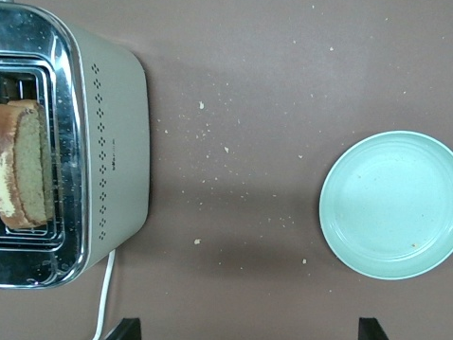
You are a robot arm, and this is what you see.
Would a sticker reading 'bigger of the pair' be misplaced if it went on the mint-green plate at pixel (396, 201) rather than the bread slice at pixel (17, 137)? Answer: no
If this photo were placed immediately to the left of another photo, would the mint-green plate at pixel (396, 201) be closer to the join than to this photo's outer edge? Answer: yes
From which side should air be blown at the bread slice at pixel (17, 137) to move it away from the photo's middle, left or right? Answer: right
Drag the bread slice at pixel (17, 137) horizontally toward the nearest side edge of the frame. Which of its sides is at the front, right or left? Answer: left
